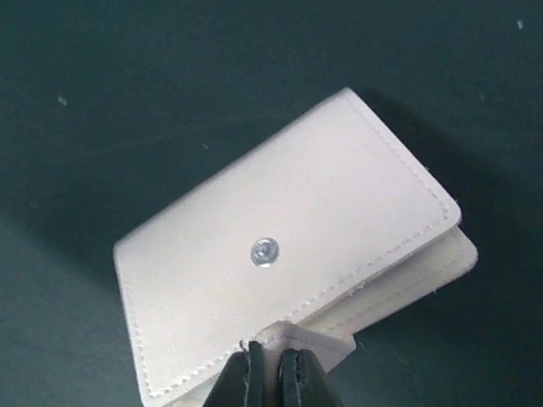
The camera sees pixel <98, 384> at a depth of 188 mm.
The distance separating pixel <464, 85> and pixel <364, 343> is roughly 98 mm.
Of pixel <361, 380> and pixel <139, 11>, the one sitting further away is pixel <139, 11>.
The estimated distance from pixel <98, 384> to pixel <139, 11> is 163 mm.
From the lens, pixel <464, 85> is about 175 mm away.
The straight-line distance between pixel <328, 4> and pixel <361, 380> is 144 mm.
Seen from the camera, pixel <364, 343> lies at a depth of 166 mm.
